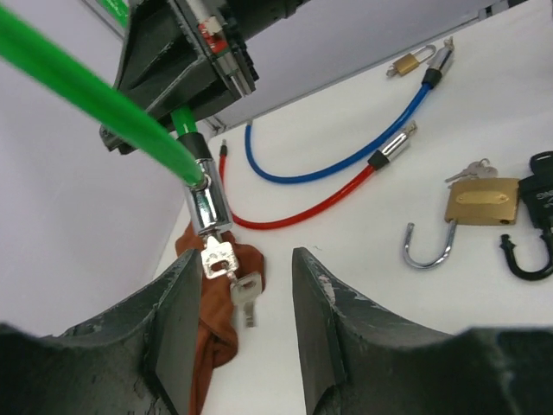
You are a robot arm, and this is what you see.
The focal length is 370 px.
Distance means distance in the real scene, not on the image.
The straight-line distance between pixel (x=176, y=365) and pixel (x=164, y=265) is 70.8 cm.
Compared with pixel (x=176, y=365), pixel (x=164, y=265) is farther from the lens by 67.2 cm.
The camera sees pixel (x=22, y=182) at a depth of 62.3 cm.
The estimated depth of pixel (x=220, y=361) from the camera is 51.5 cm.
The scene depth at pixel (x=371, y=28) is 71.7 cm.
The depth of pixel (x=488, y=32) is 56.5 cm.
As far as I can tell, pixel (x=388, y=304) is 42.2 cm from the camera.
